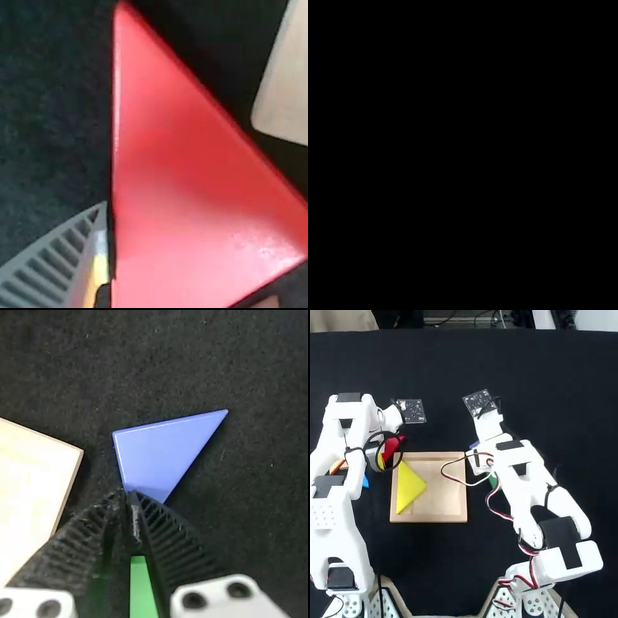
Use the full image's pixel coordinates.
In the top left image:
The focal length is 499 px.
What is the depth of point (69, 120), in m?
0.110
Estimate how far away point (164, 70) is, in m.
0.098
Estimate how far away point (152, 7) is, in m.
0.098
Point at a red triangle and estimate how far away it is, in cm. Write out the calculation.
Pixel: (176, 193)
Edge pixels: (111, 187), (293, 188)
Span in the image = √((293 - 111)² + (188 - 187)²) = 182 px
True span ≈ 3.9 cm
Distance from the camera = focal length · true span / span in the image = 499 · 3.9 / 182 = 10.7 cm
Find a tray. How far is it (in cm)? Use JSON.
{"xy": [297, 94], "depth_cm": 9.6}
